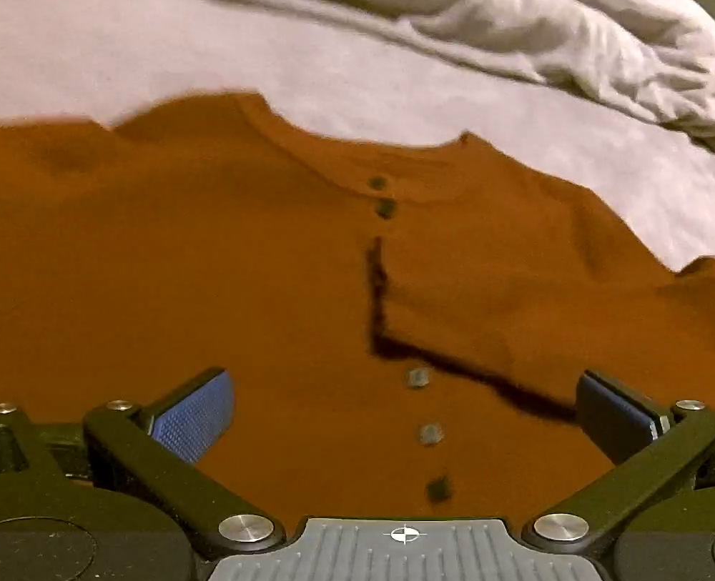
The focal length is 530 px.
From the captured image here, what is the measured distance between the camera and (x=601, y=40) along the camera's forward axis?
0.579 metres

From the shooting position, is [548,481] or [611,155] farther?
[611,155]

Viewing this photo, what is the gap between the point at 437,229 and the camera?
1.055ft

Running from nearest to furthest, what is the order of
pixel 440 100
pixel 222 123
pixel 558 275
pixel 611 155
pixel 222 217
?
pixel 222 217 < pixel 222 123 < pixel 558 275 < pixel 440 100 < pixel 611 155

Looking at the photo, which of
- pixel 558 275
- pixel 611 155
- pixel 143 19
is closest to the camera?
pixel 558 275

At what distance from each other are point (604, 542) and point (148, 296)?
20.7cm

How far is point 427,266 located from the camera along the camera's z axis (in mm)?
297

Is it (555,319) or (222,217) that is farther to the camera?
(555,319)

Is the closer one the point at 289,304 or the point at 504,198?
the point at 289,304

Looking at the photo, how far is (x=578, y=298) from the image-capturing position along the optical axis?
1.087 ft

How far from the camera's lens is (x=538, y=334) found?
0.960 ft

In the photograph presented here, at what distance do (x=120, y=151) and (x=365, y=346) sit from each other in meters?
0.177

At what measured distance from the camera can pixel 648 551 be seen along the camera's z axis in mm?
53

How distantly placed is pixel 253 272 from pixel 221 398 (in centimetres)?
13.2

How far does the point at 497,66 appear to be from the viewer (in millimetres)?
548

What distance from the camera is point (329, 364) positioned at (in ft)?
0.782

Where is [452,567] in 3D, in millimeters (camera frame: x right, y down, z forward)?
(10, 33, 56)

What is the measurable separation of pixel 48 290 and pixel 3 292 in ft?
0.070

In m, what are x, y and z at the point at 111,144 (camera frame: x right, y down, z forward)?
(-0.145, -0.081, 0.281)

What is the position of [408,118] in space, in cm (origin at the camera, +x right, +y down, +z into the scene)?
(4.0, -13.9, 41.7)

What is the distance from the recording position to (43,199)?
23.2 centimetres

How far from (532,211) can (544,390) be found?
0.159 m
